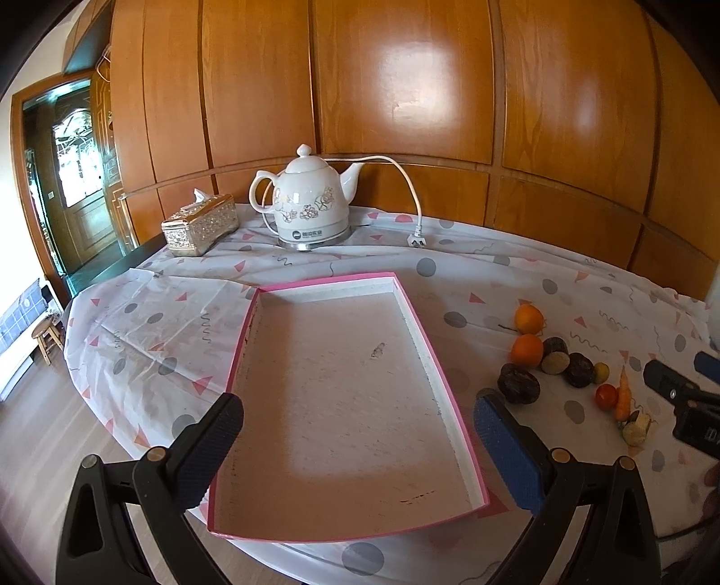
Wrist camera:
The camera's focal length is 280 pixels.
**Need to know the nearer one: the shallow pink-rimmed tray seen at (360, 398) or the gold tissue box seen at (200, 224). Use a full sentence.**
In the depth comparison of the shallow pink-rimmed tray seen at (360, 398) and the gold tissue box seen at (200, 224), the closer one is the shallow pink-rimmed tray.

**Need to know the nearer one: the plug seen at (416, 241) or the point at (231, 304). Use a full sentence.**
In the depth comparison of the plug seen at (416, 241) and the point at (231, 304), the closer one is the point at (231, 304).

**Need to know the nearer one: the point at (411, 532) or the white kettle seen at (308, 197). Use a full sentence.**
In the depth comparison of the point at (411, 532) and the white kettle seen at (308, 197), the closer one is the point at (411, 532).

